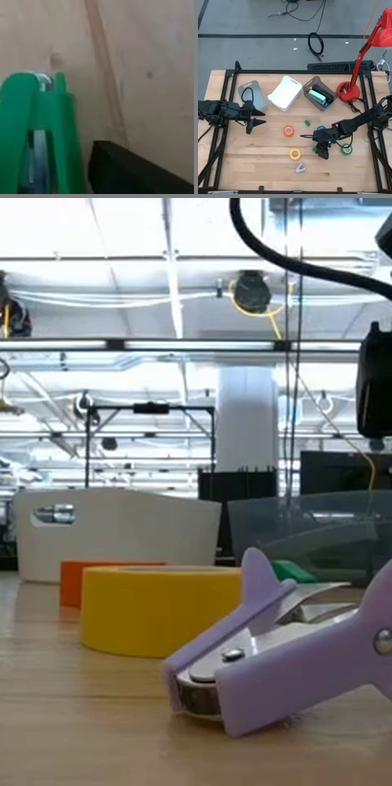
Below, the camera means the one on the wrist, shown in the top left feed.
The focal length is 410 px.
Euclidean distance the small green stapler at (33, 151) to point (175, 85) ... 3.8 cm
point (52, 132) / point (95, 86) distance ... 2.0 cm
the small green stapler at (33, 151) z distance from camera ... 9.9 cm
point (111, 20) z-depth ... 11.1 cm
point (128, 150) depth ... 10.3 cm
